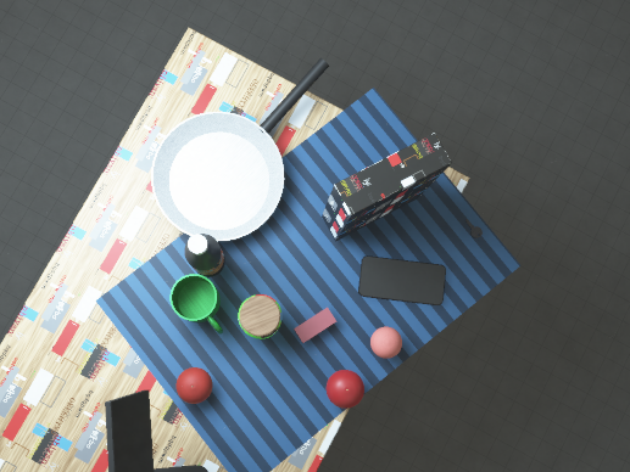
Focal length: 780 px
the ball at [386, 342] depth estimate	4.5 feet
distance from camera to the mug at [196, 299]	4.7 feet
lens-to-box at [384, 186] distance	3.9 feet
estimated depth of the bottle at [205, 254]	4.1 feet
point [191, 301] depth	4.7 feet
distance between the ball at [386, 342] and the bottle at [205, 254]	1.2 feet
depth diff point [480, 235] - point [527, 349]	-2.5 feet
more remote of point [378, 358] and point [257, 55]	point [257, 55]
